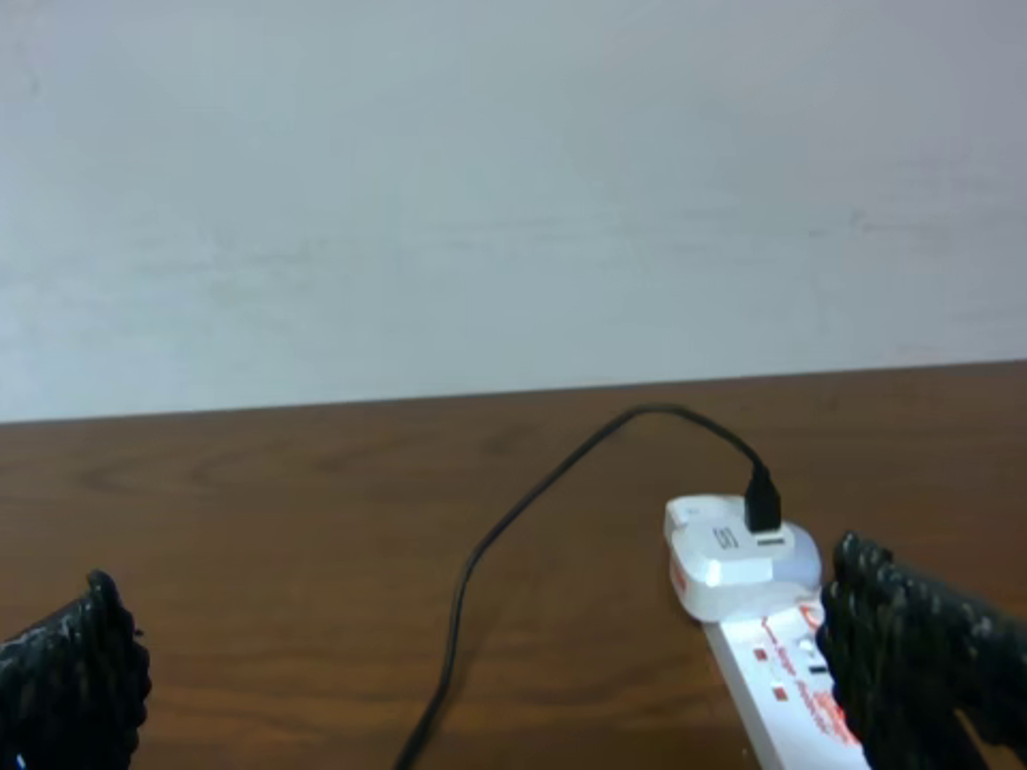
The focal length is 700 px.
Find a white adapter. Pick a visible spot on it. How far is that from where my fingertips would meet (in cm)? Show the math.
Where the fingertips would meet: at (458, 636), depth ≈ 9.5 cm
White adapter: at (745, 570), depth ≈ 33.4 cm
Forward = object depth − fingertip depth = 33.4 − 9.5 = 23.9 cm
Right of the fingertips ≈ 13.8 cm
Down from the fingertips ≈ 5.6 cm
Distance = √(forward² + right² + down²) = √(23.9² + 13.8² + 5.6²) = 28.2 cm
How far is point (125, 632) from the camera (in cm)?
9.5
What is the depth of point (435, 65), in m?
0.525
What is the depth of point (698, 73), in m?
0.523
